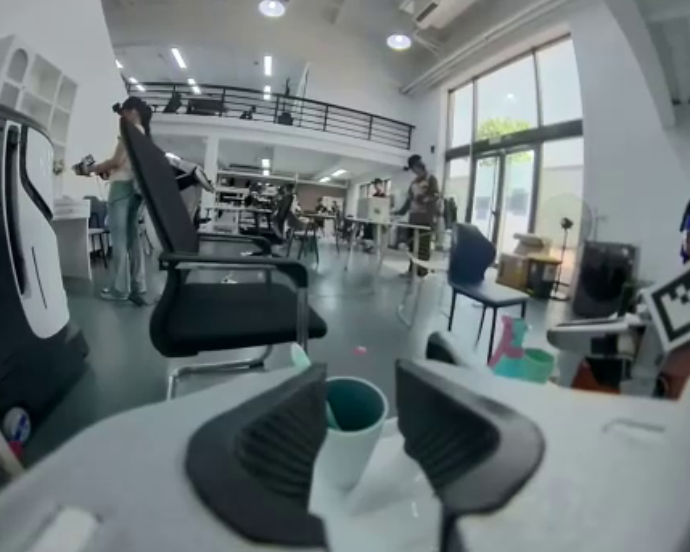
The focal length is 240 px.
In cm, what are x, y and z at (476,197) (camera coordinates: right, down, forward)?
(263.2, -151.6, 429.1)

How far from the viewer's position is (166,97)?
3.904 metres

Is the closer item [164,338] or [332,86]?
[164,338]

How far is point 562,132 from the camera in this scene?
8.095 feet

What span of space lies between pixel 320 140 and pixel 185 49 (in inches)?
165.06

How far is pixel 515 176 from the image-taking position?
346.3cm

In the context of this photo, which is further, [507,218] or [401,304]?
[507,218]

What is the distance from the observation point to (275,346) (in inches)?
50.72

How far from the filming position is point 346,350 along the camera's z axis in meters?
1.369

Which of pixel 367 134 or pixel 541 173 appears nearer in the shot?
pixel 541 173

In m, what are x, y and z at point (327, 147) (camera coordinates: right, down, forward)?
(-0.388, -2.744, 4.726)

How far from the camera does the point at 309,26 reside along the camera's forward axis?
3.685 meters

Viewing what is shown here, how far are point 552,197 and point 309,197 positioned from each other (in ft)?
18.551

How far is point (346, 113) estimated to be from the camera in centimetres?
483.7

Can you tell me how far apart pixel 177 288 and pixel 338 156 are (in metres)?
5.519

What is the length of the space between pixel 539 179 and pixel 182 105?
718.9 centimetres

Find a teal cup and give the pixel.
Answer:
(349, 419)

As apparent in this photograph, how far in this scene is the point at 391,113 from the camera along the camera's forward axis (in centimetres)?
510.8
